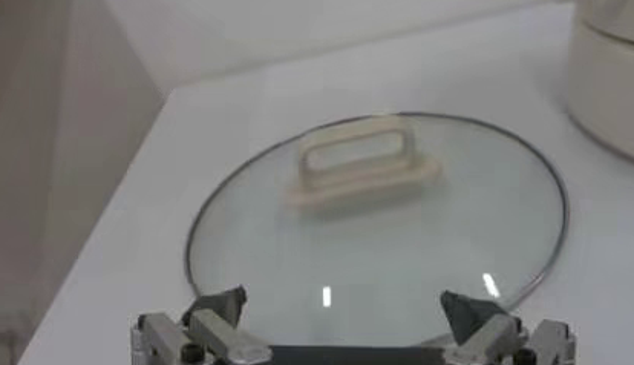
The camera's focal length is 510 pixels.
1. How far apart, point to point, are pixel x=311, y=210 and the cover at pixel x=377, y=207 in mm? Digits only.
51
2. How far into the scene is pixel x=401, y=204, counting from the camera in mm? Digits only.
377
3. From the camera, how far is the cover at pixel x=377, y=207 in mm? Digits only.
381
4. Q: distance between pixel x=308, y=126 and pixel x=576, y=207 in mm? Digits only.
267
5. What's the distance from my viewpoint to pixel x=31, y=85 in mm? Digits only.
720
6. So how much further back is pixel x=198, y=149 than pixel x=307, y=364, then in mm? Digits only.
369
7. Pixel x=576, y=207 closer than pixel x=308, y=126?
yes
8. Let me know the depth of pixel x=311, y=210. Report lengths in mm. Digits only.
393
